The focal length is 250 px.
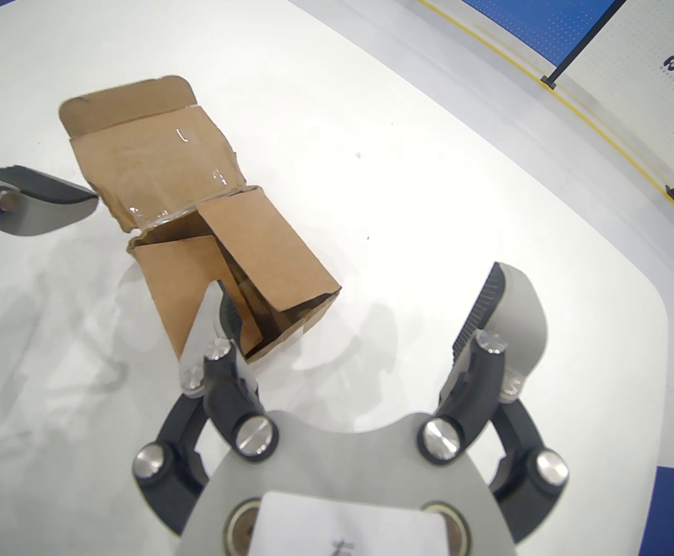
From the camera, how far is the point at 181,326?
0.115 meters

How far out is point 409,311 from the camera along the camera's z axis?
227 millimetres

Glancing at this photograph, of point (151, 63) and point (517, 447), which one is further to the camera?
point (151, 63)

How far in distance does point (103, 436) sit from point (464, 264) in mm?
320

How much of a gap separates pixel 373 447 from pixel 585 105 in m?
3.190

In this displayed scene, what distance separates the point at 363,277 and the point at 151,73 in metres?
0.323

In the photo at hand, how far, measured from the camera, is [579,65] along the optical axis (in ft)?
6.171

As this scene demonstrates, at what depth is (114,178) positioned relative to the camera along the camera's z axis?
0.413ft

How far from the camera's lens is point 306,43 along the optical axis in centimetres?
34.4

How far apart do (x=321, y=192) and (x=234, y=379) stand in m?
0.209

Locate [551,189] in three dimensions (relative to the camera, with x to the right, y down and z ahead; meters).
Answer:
(1.277, -0.472, 1.541)

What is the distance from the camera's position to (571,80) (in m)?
2.008

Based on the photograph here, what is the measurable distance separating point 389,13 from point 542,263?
2.591 meters

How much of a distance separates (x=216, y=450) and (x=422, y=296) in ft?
0.648

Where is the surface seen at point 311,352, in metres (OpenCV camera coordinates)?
(-0.025, 0.066, 0.193)

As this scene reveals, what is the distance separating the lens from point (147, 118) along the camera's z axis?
0.142 meters

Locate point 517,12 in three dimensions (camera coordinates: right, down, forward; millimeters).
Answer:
(1393, -2071, 1899)

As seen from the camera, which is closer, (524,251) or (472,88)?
(524,251)

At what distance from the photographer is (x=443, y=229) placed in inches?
10.82

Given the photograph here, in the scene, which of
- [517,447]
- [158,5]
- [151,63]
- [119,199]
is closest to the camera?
[517,447]

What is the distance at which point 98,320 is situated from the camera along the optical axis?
0.162m

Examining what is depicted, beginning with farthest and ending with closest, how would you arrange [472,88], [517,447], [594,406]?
[472,88], [594,406], [517,447]

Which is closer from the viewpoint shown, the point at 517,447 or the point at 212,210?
the point at 517,447
